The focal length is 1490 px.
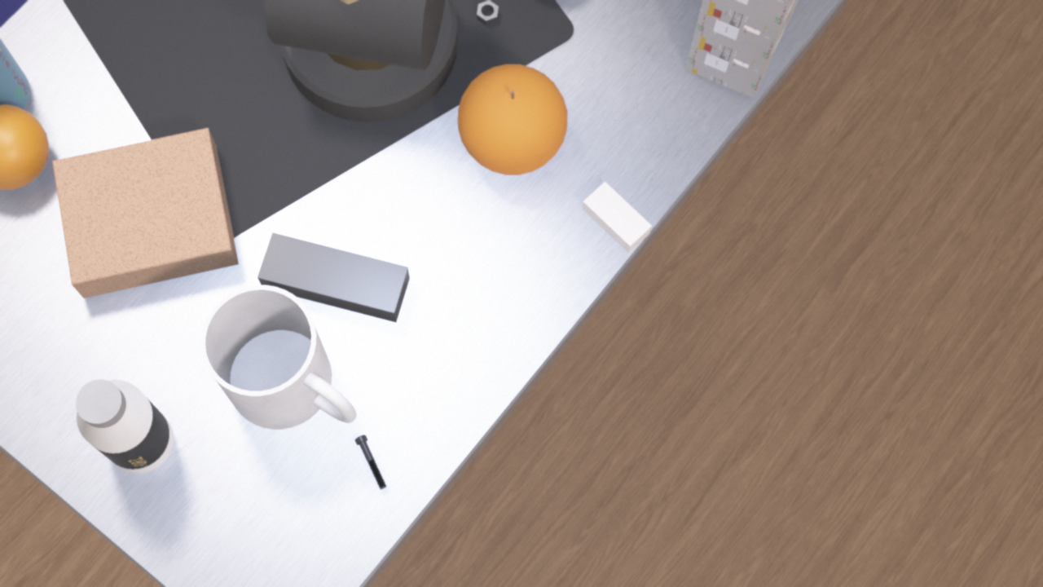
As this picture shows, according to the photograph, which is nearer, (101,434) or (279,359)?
(101,434)

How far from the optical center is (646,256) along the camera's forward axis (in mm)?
2097

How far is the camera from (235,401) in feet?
3.406

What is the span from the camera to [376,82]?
114.4 centimetres

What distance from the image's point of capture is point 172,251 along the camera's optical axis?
1.101m

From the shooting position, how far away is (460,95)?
3.873ft

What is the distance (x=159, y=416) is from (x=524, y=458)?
39.29 inches

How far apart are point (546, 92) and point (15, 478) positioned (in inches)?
46.84

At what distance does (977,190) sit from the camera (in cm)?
213.4

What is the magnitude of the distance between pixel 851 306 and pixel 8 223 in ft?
4.153

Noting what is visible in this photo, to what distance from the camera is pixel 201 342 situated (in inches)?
39.82

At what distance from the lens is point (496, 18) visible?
3.921 ft

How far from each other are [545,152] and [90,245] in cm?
34.3

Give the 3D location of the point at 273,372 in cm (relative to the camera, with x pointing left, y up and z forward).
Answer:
(18.4, -5.8, 110.6)

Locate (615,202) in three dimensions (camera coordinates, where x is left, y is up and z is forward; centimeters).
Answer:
(-7.2, 6.9, 113.7)

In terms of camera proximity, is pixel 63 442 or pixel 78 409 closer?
pixel 78 409

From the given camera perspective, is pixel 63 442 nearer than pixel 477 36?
Yes
